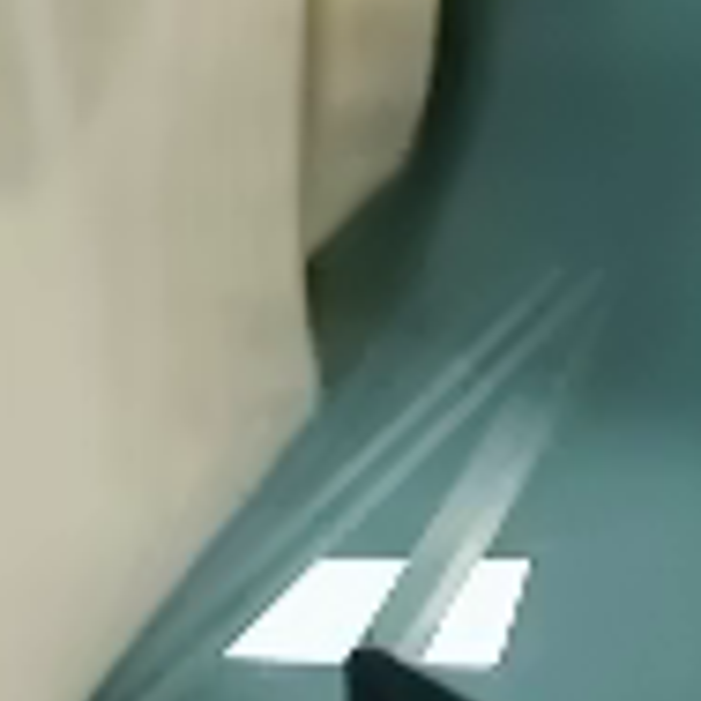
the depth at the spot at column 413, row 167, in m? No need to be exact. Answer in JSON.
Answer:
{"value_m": 0.18}
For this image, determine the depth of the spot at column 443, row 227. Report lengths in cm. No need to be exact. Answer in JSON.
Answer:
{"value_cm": 18}
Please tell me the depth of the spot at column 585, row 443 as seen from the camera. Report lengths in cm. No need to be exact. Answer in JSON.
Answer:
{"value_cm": 18}
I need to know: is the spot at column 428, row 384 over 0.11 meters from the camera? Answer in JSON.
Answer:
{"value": true}
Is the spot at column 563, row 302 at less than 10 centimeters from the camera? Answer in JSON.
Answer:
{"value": false}
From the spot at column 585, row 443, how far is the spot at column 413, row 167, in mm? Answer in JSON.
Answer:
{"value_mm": 34}
